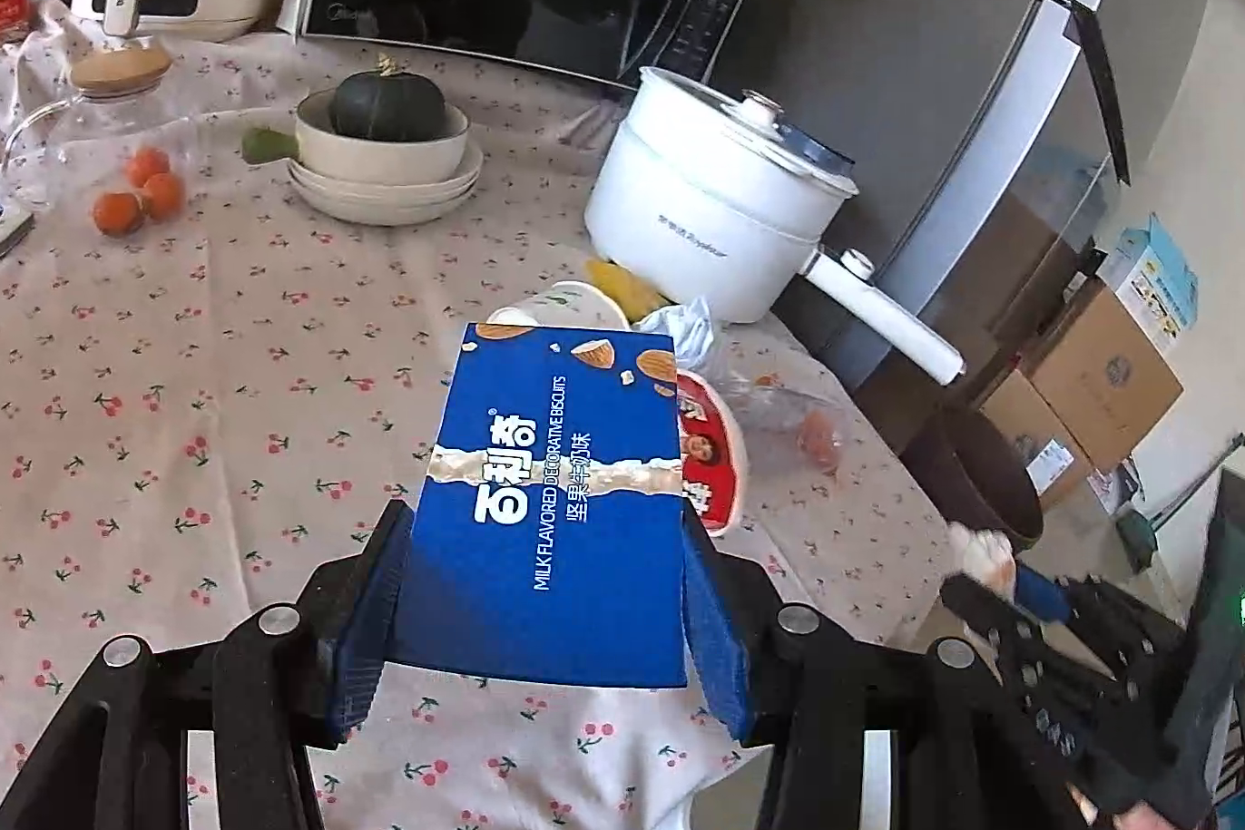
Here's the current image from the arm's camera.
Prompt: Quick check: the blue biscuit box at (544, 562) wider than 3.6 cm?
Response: Yes.

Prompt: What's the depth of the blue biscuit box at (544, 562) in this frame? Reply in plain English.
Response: Seen from the camera, the blue biscuit box at (544, 562) lies at a depth of 10.3 cm.

